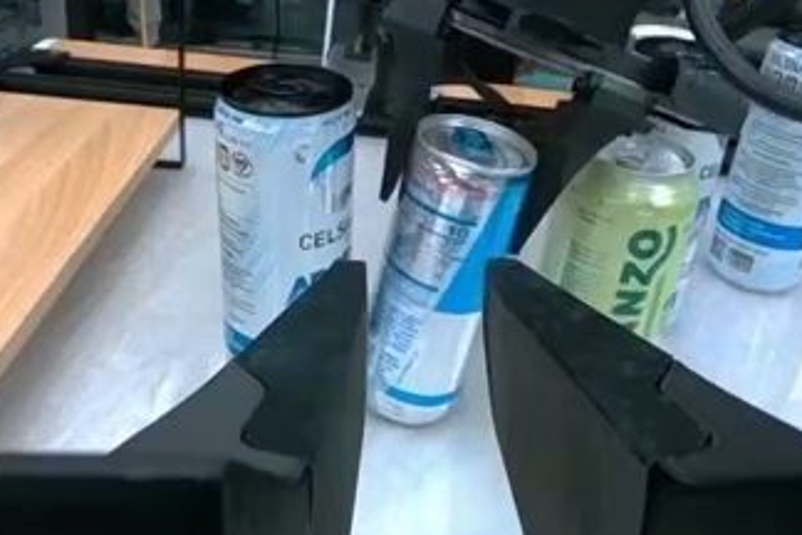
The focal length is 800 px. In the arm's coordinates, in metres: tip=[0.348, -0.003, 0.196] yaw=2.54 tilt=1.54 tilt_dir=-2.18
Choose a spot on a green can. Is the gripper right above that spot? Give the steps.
Green can: pixel (622, 219)
Where the gripper would land: below the image
Offset right in the image: about 0.120 m
Offset up in the image: about 0.223 m
Image right, in the arm's axes = (cos(yaw), sin(yaw)) = (cos(2.54), sin(2.54)) = (-0.824, 0.566)
Image up, in the arm's axes = (-sin(yaw), cos(yaw)) = (-0.566, -0.824)
Move = offset right * image right + offset up * image up = 0.120 * (-0.824, 0.566) + 0.223 * (-0.566, -0.824) = (-0.225, -0.116) m
New position = tip + move = (0.348, -0.003) + (-0.225, -0.116) = (0.123, -0.119) m
Distance to move = sqrt((-0.225)^2 + (-0.116)^2) = 0.253 m
Lined up (within 0.02 m)? 0.253 >= 0.02, so no
